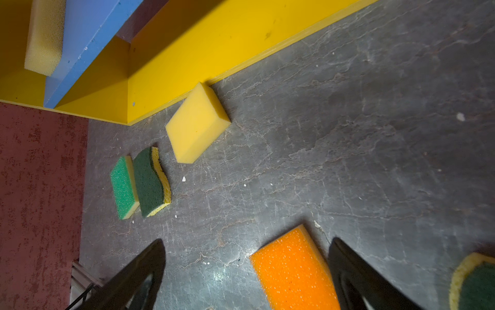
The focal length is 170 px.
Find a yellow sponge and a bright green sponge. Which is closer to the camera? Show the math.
Yellow sponge: at (200, 121), depth ≈ 24.6 cm
Bright green sponge: at (122, 172), depth ≈ 38.5 cm
Comparison: 24.6 < 38.5
Answer: yellow sponge
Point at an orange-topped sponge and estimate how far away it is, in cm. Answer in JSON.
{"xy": [291, 267], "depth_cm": 17.2}
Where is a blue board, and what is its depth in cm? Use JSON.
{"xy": [95, 18], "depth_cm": 17.3}
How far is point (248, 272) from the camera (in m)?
0.22
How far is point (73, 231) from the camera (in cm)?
59.1
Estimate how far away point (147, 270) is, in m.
0.08
